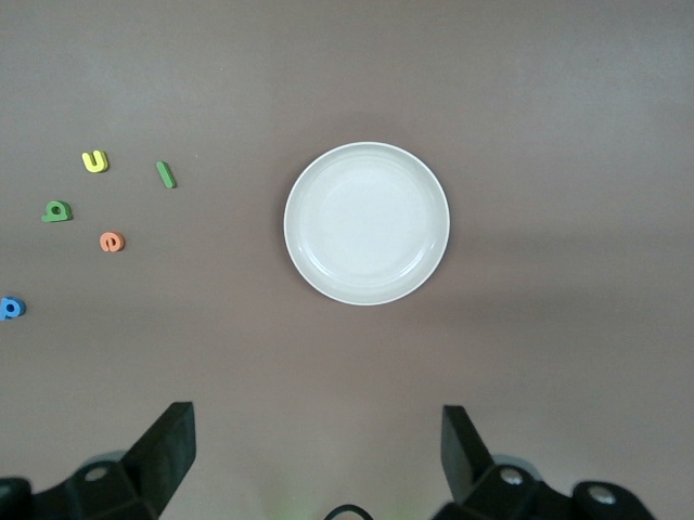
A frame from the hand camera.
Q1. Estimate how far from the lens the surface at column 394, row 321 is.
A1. Around 561 mm.

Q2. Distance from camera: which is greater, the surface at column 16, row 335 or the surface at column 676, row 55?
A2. The surface at column 16, row 335 is farther.

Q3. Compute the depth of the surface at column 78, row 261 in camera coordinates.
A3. Around 538 mm.

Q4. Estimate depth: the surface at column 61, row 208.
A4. Around 512 mm.

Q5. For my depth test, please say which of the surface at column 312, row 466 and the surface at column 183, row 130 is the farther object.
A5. Farther: the surface at column 312, row 466

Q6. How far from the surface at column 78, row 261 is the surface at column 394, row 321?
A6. Best guess: 418 mm.

